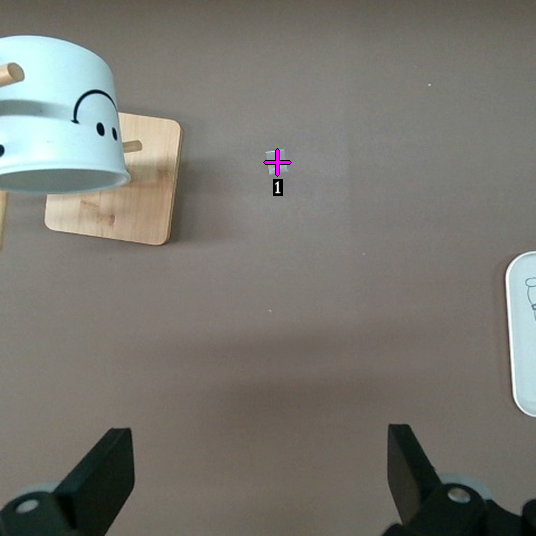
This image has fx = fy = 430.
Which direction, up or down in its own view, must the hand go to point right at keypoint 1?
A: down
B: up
B

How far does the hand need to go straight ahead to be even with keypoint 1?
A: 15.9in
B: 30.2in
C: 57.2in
A

